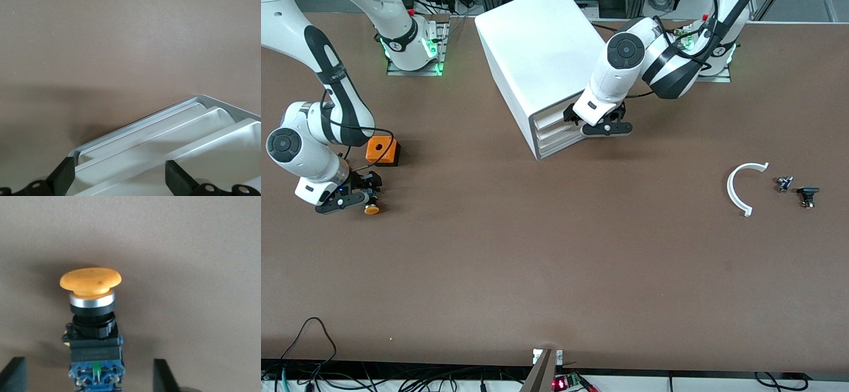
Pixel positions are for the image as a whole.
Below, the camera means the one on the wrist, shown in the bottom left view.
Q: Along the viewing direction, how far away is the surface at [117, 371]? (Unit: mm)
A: 169
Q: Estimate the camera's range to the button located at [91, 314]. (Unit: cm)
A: 15.7
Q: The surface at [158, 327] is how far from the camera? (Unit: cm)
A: 19.6
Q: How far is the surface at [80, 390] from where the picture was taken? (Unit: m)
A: 0.171
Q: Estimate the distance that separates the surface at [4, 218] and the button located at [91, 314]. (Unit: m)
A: 0.088
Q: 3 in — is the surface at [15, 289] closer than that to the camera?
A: Nope.
